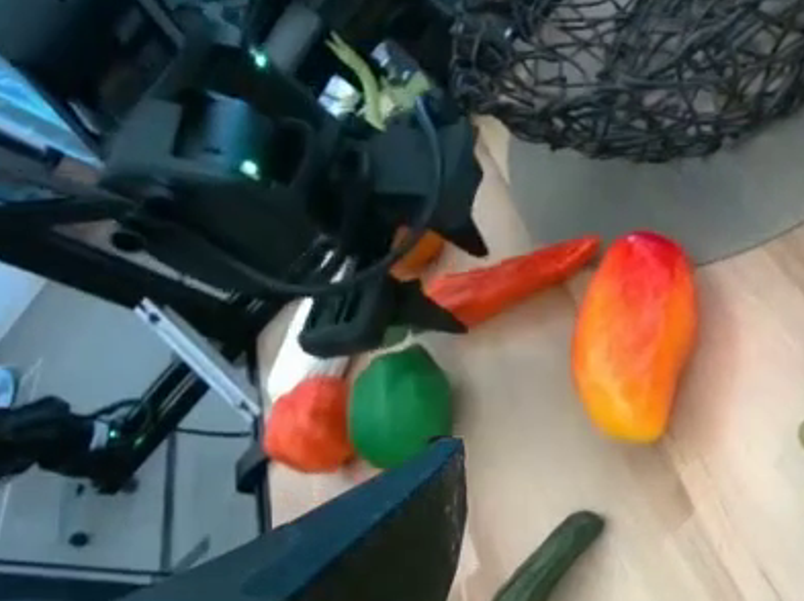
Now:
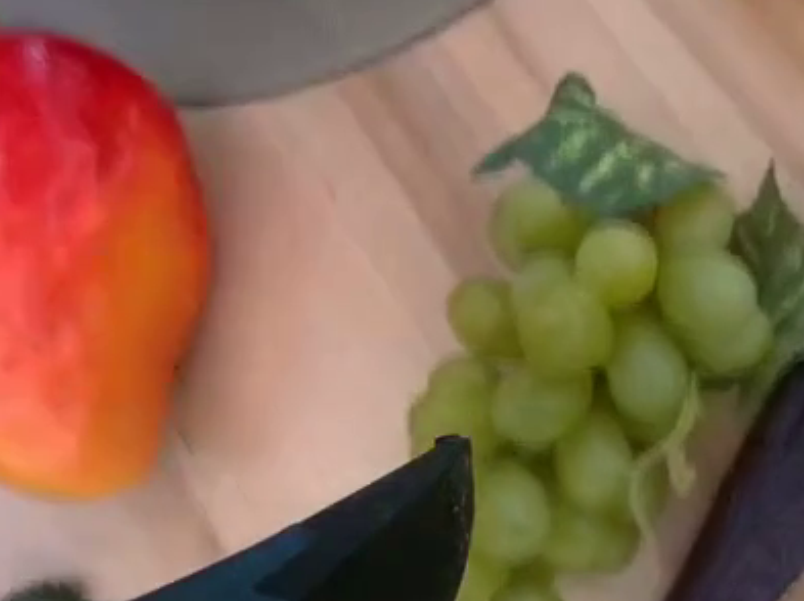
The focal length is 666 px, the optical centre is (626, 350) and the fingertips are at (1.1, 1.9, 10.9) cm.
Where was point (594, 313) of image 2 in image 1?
out of view
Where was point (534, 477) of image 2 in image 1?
out of view
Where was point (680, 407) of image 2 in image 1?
out of view
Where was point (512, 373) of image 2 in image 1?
out of view
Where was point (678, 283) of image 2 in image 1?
out of view
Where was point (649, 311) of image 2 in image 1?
out of view
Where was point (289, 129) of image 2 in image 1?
[739, 270]
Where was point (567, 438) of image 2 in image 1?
out of view
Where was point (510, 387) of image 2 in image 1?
out of view
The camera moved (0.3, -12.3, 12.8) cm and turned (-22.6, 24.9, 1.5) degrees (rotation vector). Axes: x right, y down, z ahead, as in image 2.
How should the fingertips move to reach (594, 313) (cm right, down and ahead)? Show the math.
In image 1: out of view, so can't triangulate
Depth ≈ 13.0 cm
Right of the camera = (x − centre x) × depth / focal length = (594 − 626) × 13.0 / 666 = -0.6 cm
Down from the camera = (y − centre y) × depth / focal length = (313 − 350) × 13.0 / 666 = -0.7 cm
Offset = (right, down, depth) − fingertips = (-0.6, -0.7, 13.0) − (1.1, 1.9, 10.9) = (-1.7, -2.6, 2.1) cm
Between the fingers? no
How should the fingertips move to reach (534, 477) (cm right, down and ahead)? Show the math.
In image 1: out of view, so can't triangulate
Depth ≈ 14.4 cm
Right of the camera = (x − centre x) × depth / focal length = (534 − 626) × 14.4 / 666 = -2.0 cm
Down from the camera = (y − centre y) × depth / focal length = (477 − 350) × 14.4 / 666 = 2.7 cm
Offset = (right, down, depth) − fingertips = (-2.0, 2.7, 14.4) − (1.1, 1.9, 10.9) = (-3.1, 0.8, 3.5) cm
Between the fingers? no
